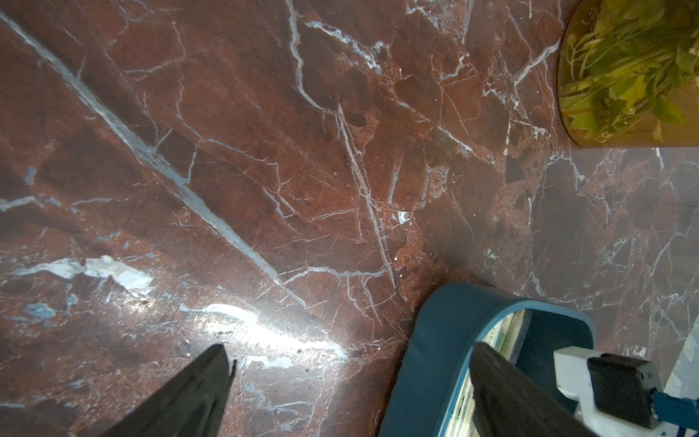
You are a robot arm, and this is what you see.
**Question:** Distance of point column 182, row 393 from camera < 50 mm?
**Answer:** No

**Question:** I'd like to know the distance between point column 323, row 310 and point column 340, row 367.
**Answer:** 51 mm

**Question:** Quick check: how far is point column 182, row 393 from point column 401, row 413?
**Answer:** 171 mm

